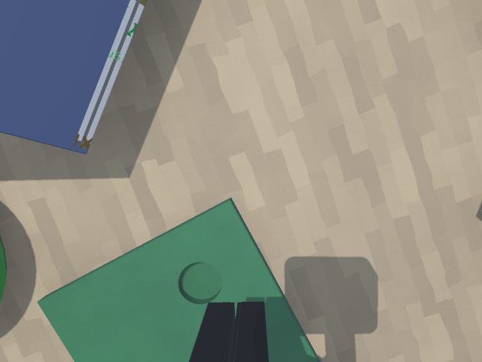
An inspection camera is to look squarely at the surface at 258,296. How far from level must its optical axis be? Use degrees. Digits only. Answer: 90
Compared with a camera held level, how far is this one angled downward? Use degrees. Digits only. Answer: 84
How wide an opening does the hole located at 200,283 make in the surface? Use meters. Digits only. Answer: 0.02
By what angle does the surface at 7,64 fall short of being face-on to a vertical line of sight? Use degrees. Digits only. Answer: 48
